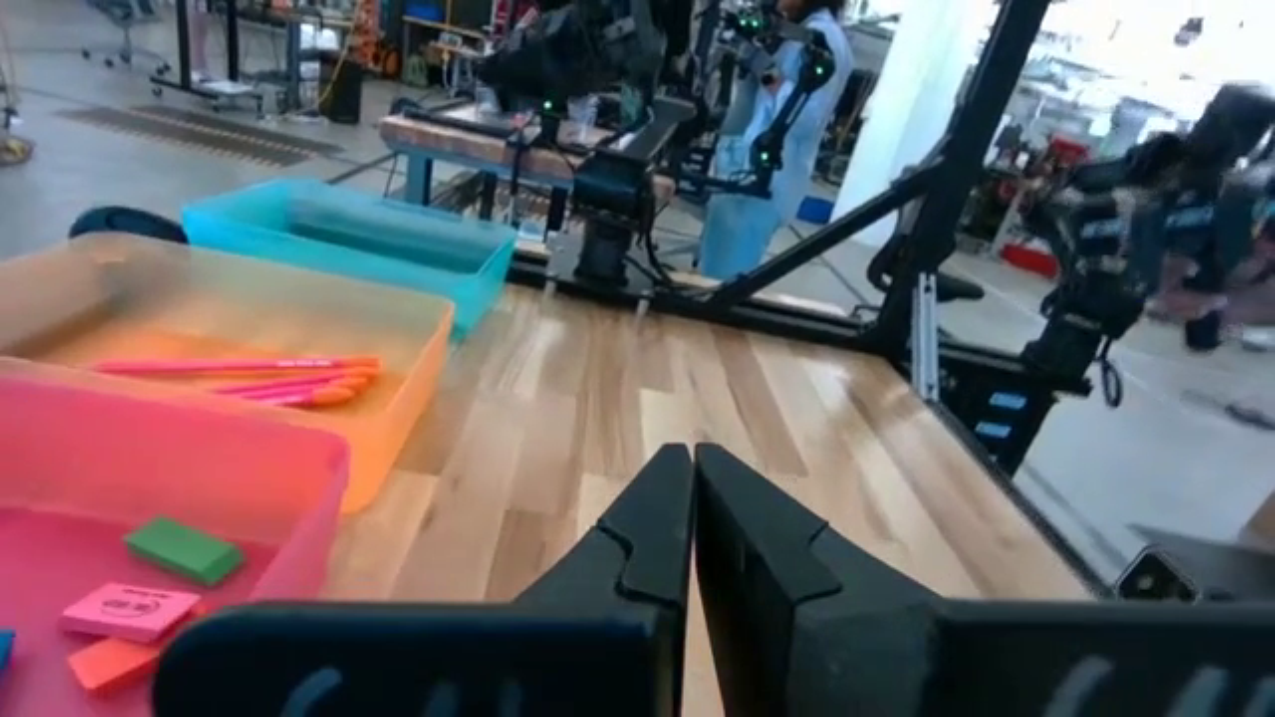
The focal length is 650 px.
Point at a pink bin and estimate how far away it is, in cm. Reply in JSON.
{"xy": [116, 459], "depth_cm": 30.6}
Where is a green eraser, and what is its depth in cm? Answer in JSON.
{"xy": [192, 554], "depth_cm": 29.6}
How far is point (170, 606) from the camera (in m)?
0.258
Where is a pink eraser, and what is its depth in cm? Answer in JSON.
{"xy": [122, 610], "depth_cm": 25.5}
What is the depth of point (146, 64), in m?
5.022
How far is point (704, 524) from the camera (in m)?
0.090
